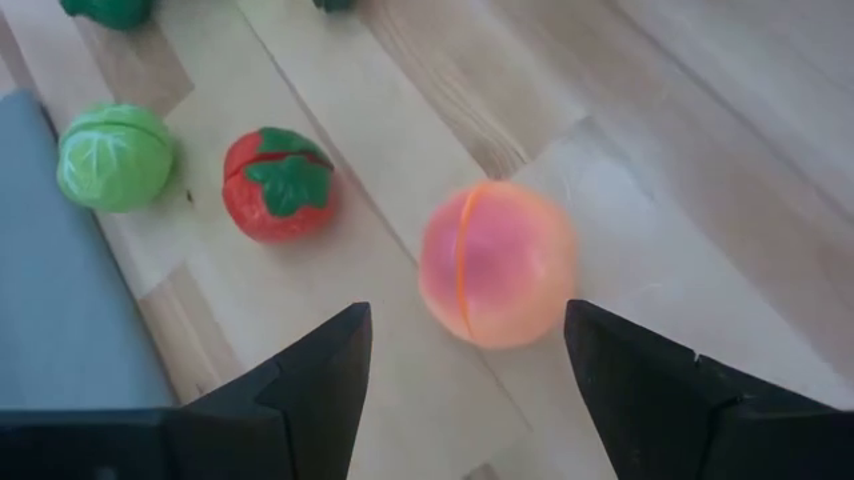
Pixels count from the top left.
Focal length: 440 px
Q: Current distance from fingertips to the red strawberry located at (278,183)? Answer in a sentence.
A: Right now, the red strawberry located at (278,183) is 9.1 cm from the gripper tips.
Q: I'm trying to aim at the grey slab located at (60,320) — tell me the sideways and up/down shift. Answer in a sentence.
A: Along its own axes, the gripper should go toward the grey slab located at (60,320) by 19.8 cm to the left and 5.8 cm down.
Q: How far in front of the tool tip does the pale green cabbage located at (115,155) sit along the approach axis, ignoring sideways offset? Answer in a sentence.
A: For the fingertips to be even with the pale green cabbage located at (115,155), the arm must advance 9.3 cm.
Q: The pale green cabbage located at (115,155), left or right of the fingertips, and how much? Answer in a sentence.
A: The left-right offset of the pale green cabbage located at (115,155) with respect to the end effector is 14.7 cm to the left.
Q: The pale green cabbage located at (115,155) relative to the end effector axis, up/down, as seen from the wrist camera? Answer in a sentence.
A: In the tool frame, the up-or-down offset from the tool line to the pale green cabbage located at (115,155) is 2.6 cm up.
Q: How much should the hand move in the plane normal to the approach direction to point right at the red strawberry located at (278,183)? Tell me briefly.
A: You'd move 6.5 cm to the left and 2.1 cm up.
